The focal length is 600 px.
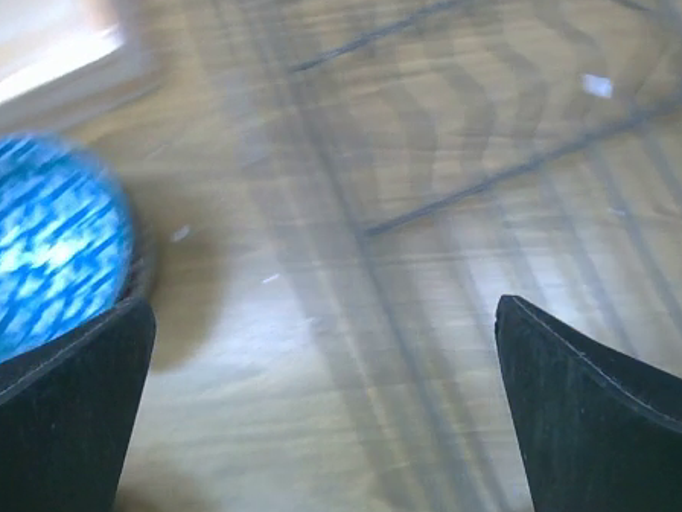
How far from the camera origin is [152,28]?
39.9 cm

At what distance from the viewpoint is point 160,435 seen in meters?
0.35

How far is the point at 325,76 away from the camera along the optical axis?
37.4cm

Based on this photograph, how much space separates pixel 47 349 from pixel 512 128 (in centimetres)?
30.1

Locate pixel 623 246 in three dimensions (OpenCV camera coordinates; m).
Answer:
(0.158, -0.006, 0.331)

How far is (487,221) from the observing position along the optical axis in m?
0.34

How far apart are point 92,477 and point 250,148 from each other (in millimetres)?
282

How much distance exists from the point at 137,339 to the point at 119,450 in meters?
0.02

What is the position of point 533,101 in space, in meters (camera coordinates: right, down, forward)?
(0.115, -0.092, 0.352)

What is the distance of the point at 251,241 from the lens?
1.198 ft

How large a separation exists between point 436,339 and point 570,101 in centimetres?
16.1

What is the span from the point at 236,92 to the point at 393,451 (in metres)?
0.24

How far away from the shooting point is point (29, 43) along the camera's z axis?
1.331 ft

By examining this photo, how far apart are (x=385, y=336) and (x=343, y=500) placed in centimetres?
9.3

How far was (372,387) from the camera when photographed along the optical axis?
34.1cm

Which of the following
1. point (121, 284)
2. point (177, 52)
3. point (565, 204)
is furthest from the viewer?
point (177, 52)

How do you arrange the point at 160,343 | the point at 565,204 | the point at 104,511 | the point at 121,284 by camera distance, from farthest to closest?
the point at 160,343 → the point at 565,204 → the point at 121,284 → the point at 104,511

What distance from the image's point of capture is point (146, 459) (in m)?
0.35

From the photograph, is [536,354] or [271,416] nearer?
[536,354]

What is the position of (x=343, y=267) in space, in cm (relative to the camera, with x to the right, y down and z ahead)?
(0.1, 0.7, 35.4)

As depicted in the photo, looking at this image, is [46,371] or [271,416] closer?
[46,371]

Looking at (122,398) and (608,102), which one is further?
(608,102)

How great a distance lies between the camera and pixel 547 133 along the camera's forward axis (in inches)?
13.68
